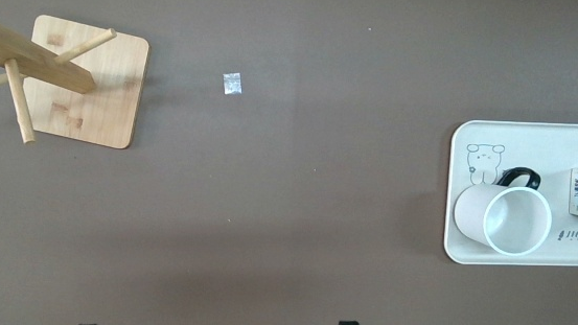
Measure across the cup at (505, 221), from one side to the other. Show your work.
Physical span ≈ 10.0 cm
Opposite edges: (493, 185), (516, 255)
Apparent span = sqrt((516 - 493)^2 + (255 - 185)^2) = 74 px
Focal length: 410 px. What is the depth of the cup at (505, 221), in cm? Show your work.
Depth = focal length * physical span / apparent span = 410 * 10.0 / 74 = 55.4 cm
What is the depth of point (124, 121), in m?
0.575
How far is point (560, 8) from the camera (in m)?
0.599
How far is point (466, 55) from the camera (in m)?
0.599
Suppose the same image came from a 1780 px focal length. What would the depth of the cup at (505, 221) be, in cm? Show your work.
Depth = focal length * physical span / apparent span = 1780 * 10.0 / 74 = 240.5 cm
